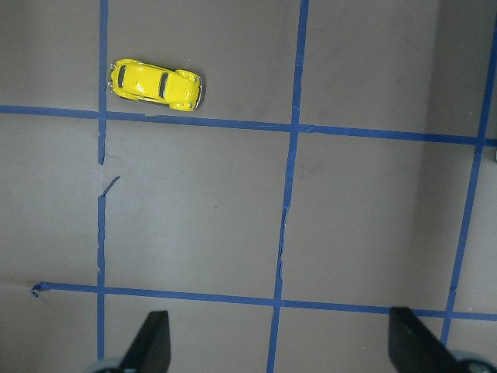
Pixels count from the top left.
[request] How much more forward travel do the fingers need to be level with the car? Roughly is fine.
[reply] 28 cm
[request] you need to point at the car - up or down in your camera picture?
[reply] up
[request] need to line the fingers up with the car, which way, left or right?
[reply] left
